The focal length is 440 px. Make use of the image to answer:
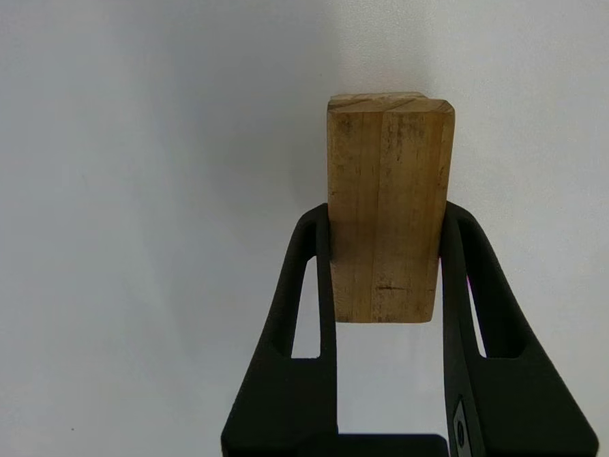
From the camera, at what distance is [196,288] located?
187mm

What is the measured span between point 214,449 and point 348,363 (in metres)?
0.081

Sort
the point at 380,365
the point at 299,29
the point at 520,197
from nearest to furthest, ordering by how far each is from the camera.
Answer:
1. the point at 299,29
2. the point at 520,197
3. the point at 380,365

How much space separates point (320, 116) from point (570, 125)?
0.322 ft

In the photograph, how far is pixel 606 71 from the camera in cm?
15.8

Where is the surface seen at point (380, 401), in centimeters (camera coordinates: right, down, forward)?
(3.7, 8.4, 21.0)

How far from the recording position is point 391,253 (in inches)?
4.96

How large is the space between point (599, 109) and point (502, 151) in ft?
0.132

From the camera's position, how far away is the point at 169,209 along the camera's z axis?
0.175 meters

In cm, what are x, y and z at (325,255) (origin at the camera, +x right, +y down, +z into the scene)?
(0.6, 0.7, 11.4)

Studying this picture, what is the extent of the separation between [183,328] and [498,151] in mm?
150

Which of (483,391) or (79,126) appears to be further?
(79,126)

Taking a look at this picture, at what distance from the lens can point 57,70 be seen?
15.6 cm

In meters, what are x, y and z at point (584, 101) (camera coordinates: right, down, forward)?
(0.108, -0.049, 0.162)

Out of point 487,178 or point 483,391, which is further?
point 487,178

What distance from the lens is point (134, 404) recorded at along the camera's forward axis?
0.207 meters

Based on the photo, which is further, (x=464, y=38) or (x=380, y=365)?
(x=380, y=365)

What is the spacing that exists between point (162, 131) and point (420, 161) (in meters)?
0.097

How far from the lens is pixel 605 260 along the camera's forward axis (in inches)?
7.30

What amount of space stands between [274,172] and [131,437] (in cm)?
14.7

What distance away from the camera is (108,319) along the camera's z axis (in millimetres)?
191

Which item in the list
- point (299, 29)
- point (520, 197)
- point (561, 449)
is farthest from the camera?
point (520, 197)

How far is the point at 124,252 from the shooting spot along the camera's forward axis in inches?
7.11
